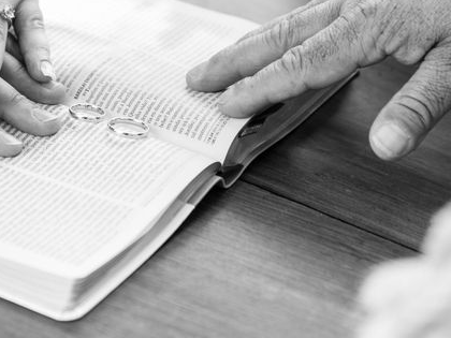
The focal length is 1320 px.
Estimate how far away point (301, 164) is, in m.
0.67
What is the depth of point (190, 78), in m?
0.71
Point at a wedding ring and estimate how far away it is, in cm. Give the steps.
Position in the image: (129, 127)
Opposite edges: (107, 122), (148, 131)
Apparent size = sqrt((148 - 107)^2 + (131 - 122)^2) = 42 px
Physical size: about 2.1 cm
Distance = focal length * physical size / apparent size = 1320 * 2.1 / 42 = 66.0 cm
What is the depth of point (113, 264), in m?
0.58
